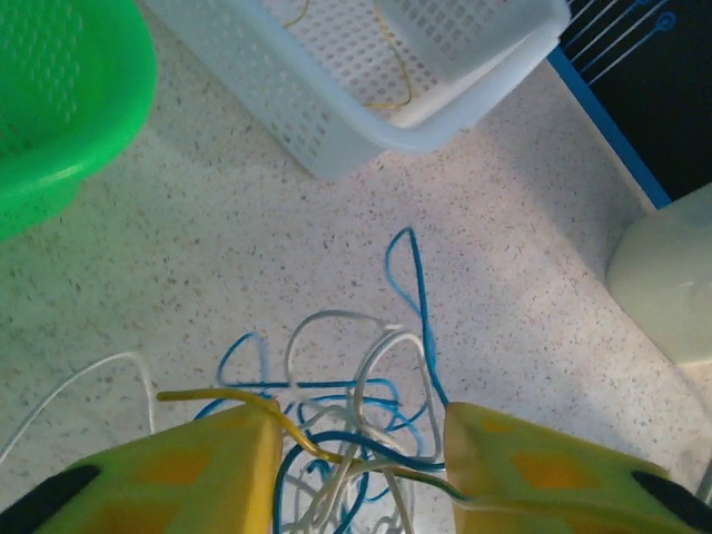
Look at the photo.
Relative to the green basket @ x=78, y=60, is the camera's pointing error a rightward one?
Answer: Yes
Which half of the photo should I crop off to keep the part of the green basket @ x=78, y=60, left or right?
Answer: Right
